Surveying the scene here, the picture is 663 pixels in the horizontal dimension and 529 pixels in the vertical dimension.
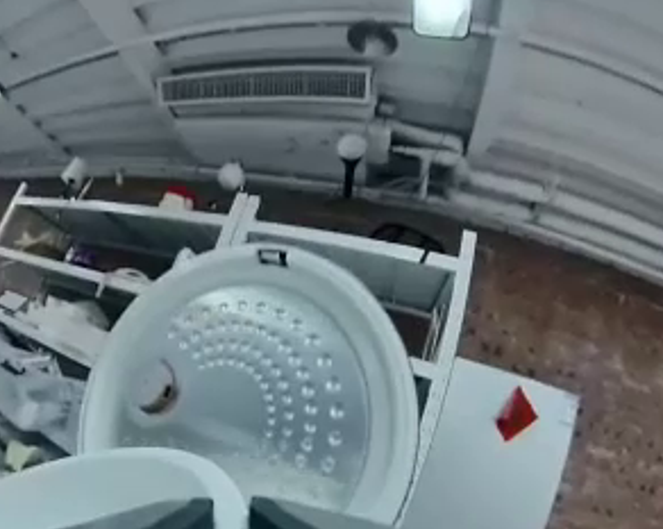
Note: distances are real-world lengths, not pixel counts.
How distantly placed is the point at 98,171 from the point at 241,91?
6.045ft

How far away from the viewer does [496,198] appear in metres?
1.925

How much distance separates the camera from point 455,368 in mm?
1229

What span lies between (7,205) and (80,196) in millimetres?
2123

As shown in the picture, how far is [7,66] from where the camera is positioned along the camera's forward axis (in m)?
1.913

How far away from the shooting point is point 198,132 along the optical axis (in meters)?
2.076

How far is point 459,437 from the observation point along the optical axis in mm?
1123

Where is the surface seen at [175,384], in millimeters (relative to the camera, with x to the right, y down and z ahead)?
(-119, 93, 236)

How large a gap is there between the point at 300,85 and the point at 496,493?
1.964m

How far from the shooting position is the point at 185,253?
1.576 metres

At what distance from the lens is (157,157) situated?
8.503 ft

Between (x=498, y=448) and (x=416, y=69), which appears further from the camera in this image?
(x=416, y=69)

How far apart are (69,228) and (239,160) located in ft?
4.705

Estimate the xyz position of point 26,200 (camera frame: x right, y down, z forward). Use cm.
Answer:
(-212.2, -57.6, 185.5)

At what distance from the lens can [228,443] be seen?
0.207 meters

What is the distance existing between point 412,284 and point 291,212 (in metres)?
1.034

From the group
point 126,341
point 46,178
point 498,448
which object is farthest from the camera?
point 46,178

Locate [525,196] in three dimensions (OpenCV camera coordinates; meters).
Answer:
(1.011, -0.370, 1.794)

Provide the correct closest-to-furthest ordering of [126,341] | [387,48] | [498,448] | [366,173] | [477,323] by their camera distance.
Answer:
[126,341] → [498,448] → [387,48] → [477,323] → [366,173]

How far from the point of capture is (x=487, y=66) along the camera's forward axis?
1622 millimetres

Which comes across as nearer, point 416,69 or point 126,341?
point 126,341

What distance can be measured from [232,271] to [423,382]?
1.152 m

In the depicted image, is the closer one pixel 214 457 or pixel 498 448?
pixel 214 457
